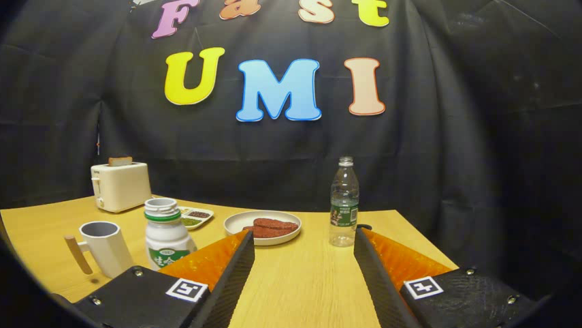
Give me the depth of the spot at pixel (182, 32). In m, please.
0.882 metres
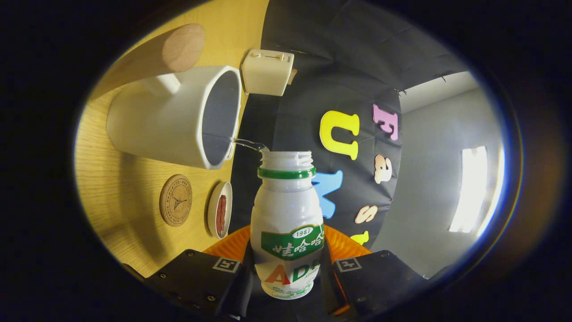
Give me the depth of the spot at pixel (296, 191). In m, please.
0.091 metres
